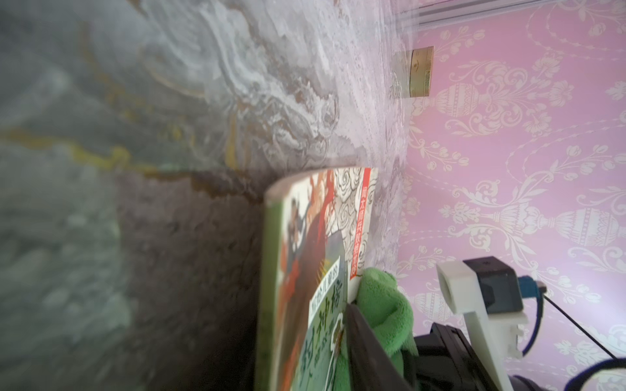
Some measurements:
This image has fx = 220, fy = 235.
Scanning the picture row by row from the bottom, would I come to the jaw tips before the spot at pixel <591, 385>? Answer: Nope.
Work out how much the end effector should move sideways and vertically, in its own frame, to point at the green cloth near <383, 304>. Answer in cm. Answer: The gripper should go 6 centimetres right and 8 centimetres down.
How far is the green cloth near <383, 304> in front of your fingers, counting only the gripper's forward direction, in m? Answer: Looks like 0.07 metres.
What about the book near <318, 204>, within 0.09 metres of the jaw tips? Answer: yep
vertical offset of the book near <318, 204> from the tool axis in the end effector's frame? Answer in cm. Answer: The up/down move of the end effector in its own frame that lines it up with the book near <318, 204> is 4 centimetres up.
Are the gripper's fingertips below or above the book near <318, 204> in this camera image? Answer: In the camera image, the gripper's fingertips are below the book near <318, 204>.
